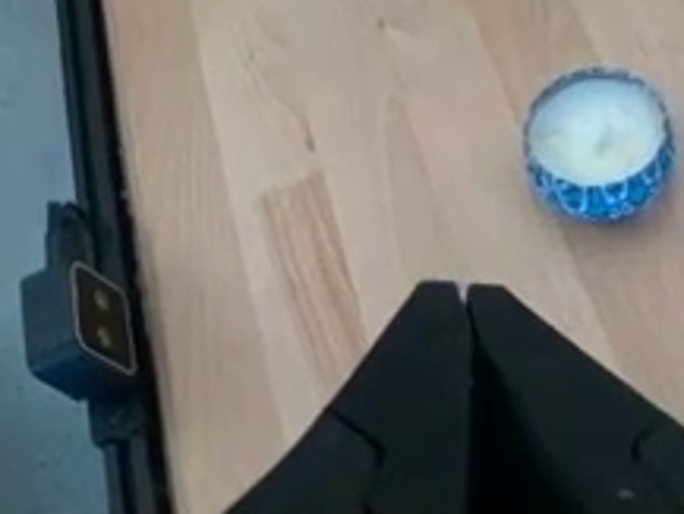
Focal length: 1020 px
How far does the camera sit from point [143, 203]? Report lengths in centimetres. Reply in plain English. I'd say 51.2 centimeters.
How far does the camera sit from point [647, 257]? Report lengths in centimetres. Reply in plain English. I'd say 42.5 centimeters.
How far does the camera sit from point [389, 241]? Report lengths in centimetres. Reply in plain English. I'd say 46.2 centimeters.
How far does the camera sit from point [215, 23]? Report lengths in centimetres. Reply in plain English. I'd say 54.8 centimeters.
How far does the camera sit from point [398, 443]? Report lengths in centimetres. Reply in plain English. I'd say 7.1 centimeters.
